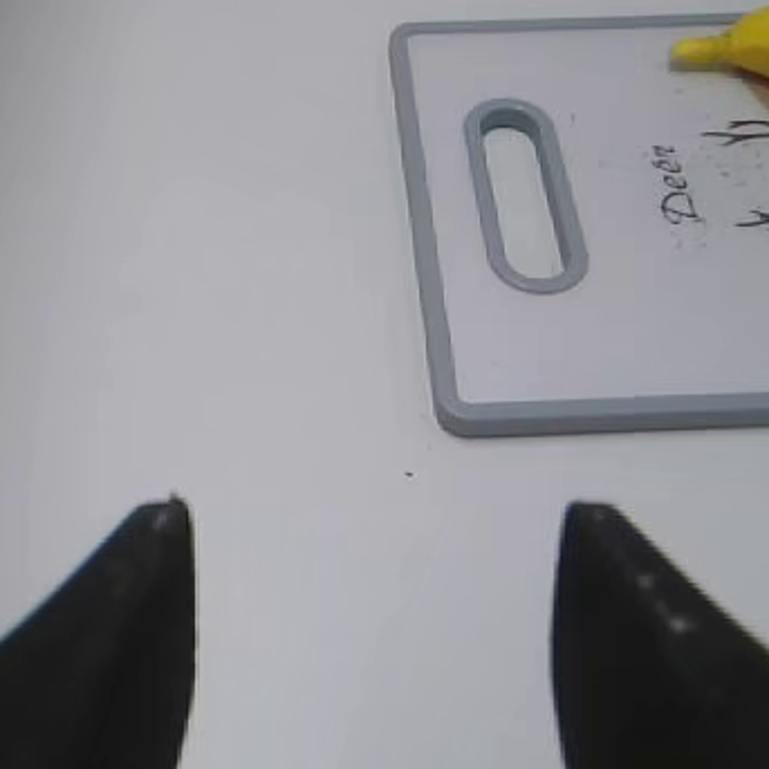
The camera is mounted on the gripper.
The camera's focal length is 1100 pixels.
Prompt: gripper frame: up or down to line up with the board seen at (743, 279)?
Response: Down

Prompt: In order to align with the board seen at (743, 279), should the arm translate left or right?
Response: Right

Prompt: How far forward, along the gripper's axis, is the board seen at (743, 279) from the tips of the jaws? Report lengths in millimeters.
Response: 305 millimeters

